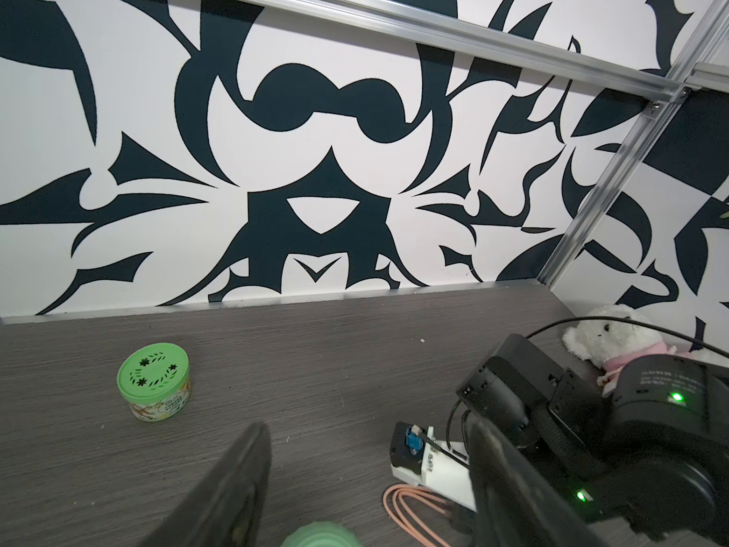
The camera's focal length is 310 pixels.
Seen from the camera, the bright-green lidded jar at x=154, y=387 lies at a depth of 13.4 inches.
Measured in 3D, the distance from the bright-green lidded jar at x=154, y=387 to the point at x=29, y=442 is 5.0 inches.
From the look of it, the point at x=479, y=110 is 19.3 inches from the camera.
The point at x=217, y=326 lies at roughly 19.1 inches from the camera.
In this image, the depth of the point at x=29, y=442 is roughly 12.9 inches.
Between the point at x=418, y=83 and the point at x=187, y=31, the one lying at greater depth is the point at x=418, y=83.
